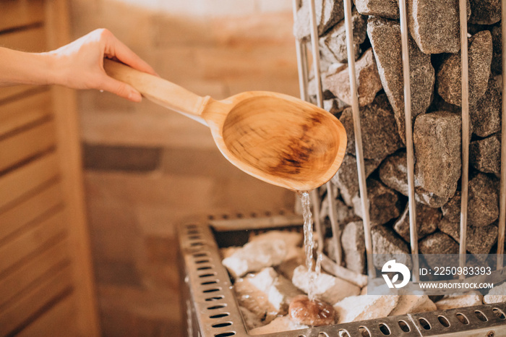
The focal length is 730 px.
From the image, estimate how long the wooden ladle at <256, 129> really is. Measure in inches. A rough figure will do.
15 in
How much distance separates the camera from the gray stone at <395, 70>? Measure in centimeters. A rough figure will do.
100 cm
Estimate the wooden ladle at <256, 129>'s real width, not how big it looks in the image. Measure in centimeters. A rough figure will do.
12 cm
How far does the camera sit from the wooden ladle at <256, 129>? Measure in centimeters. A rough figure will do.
109 cm
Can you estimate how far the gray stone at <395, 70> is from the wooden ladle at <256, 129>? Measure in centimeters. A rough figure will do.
22 cm
